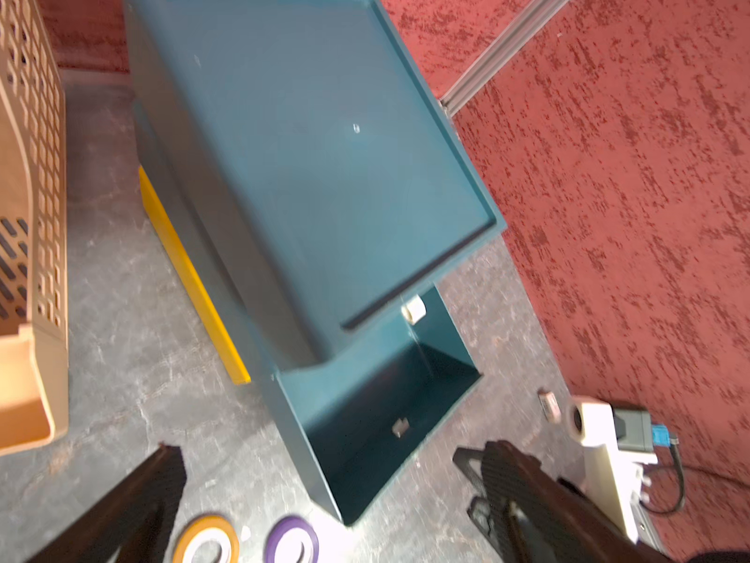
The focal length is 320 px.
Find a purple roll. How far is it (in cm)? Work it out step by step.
Position in the image: (292, 528)
Endpoints: (267, 539), (318, 539)
Size in the image = 318 − 267 = 51 px
True size ≈ 5.1 cm
Distance from the camera = focal length × true size ÷ size in the image = 320 × 5.1 ÷ 51 = 32.0 cm
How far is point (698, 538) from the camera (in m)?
0.545
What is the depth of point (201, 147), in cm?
15.8
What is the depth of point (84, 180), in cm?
32.1
